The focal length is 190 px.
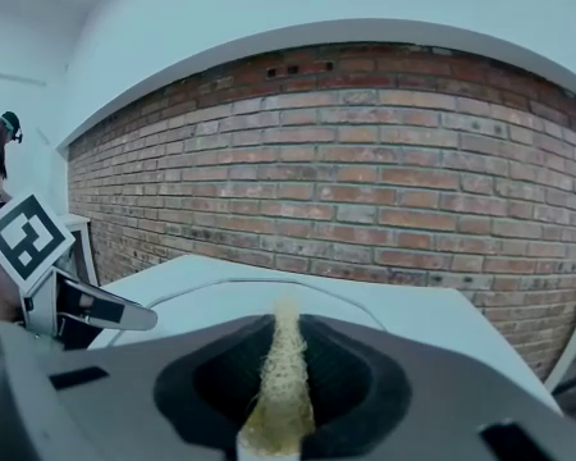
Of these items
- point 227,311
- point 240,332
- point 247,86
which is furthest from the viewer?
point 247,86

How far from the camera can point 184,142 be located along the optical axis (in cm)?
68.5

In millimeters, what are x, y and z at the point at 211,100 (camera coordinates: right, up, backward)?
(-293, 493, -618)

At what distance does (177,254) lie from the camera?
0.79 m

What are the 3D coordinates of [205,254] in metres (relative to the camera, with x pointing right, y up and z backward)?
(-0.329, -0.097, -0.736)

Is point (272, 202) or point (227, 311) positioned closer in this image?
point (227, 311)

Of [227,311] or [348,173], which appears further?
[348,173]

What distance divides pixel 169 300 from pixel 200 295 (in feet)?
0.21

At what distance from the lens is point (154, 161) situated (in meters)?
0.76

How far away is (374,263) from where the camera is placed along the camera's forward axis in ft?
1.79

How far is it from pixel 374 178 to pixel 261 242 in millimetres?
407

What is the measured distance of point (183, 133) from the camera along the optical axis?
680 mm

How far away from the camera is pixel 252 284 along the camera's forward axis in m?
0.45

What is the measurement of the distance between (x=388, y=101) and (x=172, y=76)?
0.79 metres

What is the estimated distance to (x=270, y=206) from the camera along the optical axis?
61.6cm

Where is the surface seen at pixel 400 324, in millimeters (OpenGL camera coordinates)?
(198, -169, -299)

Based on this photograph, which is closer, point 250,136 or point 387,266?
point 387,266

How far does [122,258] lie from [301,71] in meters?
1.35

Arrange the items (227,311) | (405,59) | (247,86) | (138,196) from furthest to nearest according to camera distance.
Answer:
(138,196) → (247,86) → (405,59) → (227,311)

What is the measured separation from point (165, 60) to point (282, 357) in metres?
0.92

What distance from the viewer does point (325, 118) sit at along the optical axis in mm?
516

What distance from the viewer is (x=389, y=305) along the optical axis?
0.36 meters

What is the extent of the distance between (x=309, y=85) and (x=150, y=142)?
0.76m
